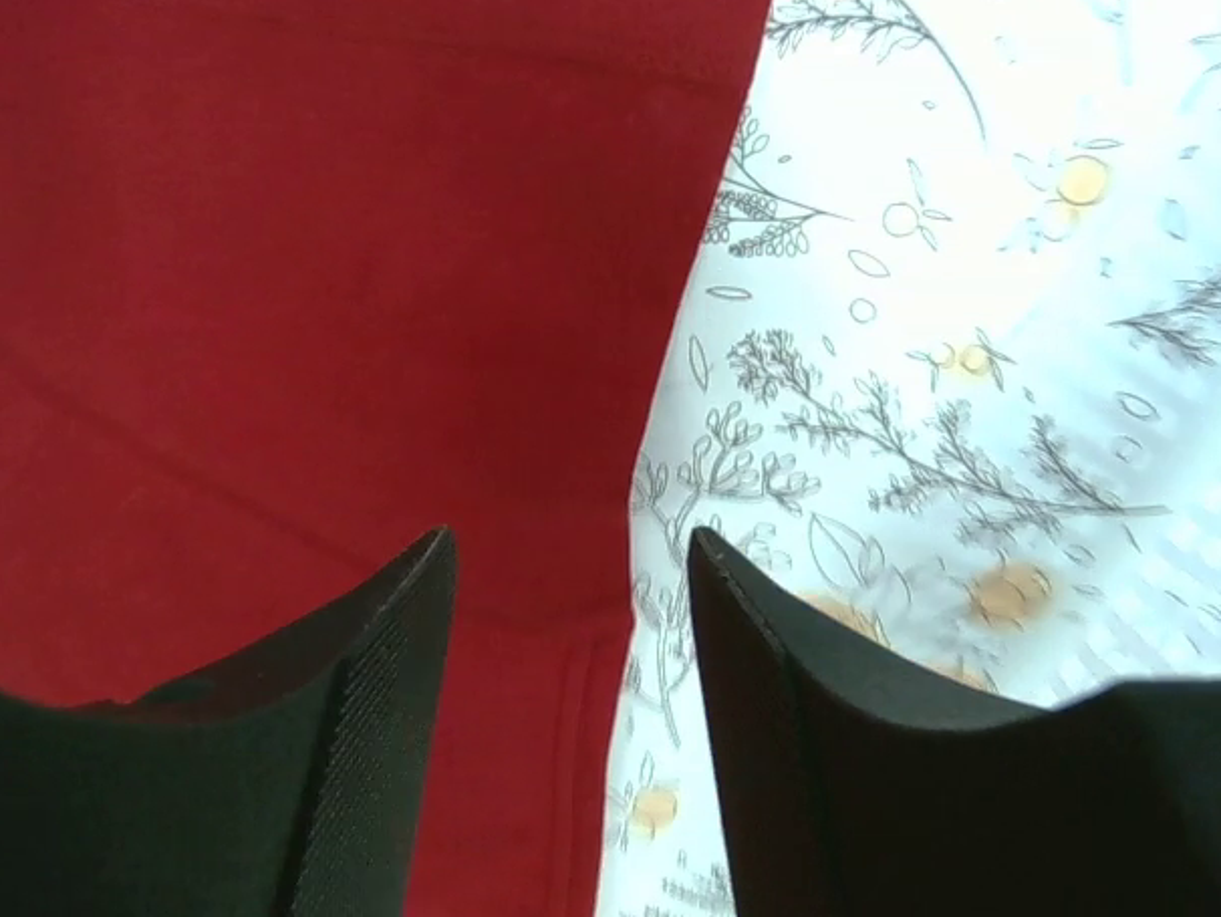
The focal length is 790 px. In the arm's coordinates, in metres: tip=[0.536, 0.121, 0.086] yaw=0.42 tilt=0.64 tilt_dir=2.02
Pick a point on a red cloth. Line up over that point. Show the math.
Red cloth: pixel (315, 236)
Going straight down, the gripper lands at: (577, 463)
Offset right in the picture ≈ -0.064 m
Offset up in the picture ≈ 0.057 m
Picture right, in the arm's axes = (cos(yaw), sin(yaw)) = (cos(0.42), sin(0.42)) = (0.913, 0.408)
Picture up, in the arm's axes = (-sin(yaw), cos(yaw)) = (-0.408, 0.913)
Move = offset right × picture right + offset up × picture up = -0.064 × (0.913, 0.408) + 0.057 × (-0.408, 0.913) = (-0.082, 0.026) m
New position = tip + move = (0.536, 0.121) + (-0.082, 0.026) = (0.454, 0.147) m
Length of the move = √((-0.082)² + 0.026²) = 0.086 m
Lined up to begin with (within 0.02 m)? 0.086 ≥ 0.02, so no
